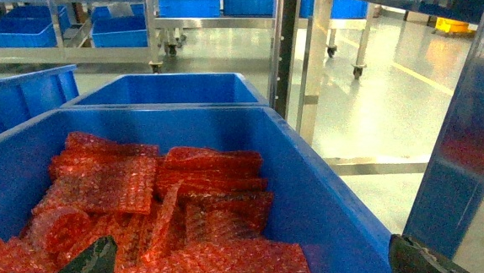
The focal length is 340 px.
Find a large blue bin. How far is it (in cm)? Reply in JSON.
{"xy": [217, 90], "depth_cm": 99.8}
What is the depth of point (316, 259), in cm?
27.8
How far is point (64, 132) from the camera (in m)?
0.53
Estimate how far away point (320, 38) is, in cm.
75.3
